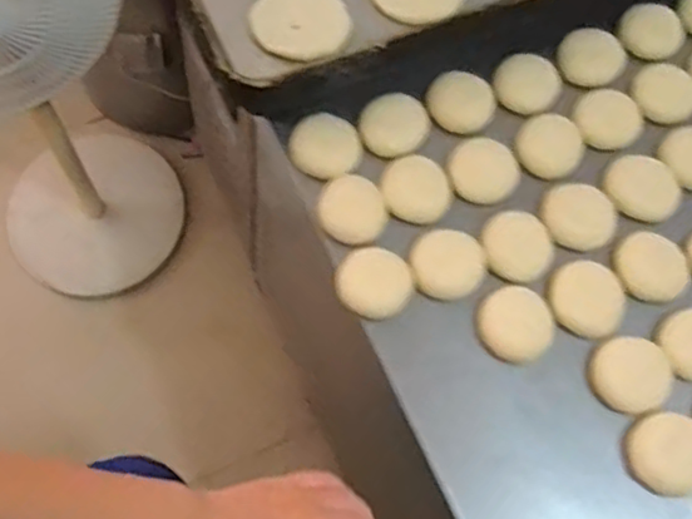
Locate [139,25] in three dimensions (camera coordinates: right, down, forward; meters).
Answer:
(-0.362, -0.411, 1.266)

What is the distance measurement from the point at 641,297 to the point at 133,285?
3.341 ft

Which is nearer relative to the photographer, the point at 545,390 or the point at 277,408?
the point at 545,390

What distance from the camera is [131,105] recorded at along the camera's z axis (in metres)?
1.45

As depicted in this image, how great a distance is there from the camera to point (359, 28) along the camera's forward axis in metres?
0.73

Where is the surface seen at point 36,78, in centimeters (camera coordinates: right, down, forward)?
(-37.8, -22.2, 87.7)

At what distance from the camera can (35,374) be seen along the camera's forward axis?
4.536 feet

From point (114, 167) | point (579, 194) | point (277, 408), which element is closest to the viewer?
point (579, 194)

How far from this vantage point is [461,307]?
2.255 ft

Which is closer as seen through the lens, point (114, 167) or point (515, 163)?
point (515, 163)

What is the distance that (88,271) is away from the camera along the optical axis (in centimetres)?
144.4

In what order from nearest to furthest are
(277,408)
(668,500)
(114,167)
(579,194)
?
(668,500), (579,194), (277,408), (114,167)

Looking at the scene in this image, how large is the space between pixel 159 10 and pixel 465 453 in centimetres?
93.9

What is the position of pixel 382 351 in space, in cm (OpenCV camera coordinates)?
(3.3, 8.3, 68.2)

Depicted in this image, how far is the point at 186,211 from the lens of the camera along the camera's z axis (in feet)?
4.97

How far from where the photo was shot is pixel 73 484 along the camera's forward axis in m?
0.42

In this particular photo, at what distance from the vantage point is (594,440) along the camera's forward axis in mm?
673

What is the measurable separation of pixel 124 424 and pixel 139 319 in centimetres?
20.1

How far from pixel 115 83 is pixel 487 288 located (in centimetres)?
97.4

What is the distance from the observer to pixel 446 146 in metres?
0.76

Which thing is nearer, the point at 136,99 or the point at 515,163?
the point at 515,163

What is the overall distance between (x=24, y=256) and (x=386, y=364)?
3.480 feet

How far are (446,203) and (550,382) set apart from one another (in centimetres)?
18.8
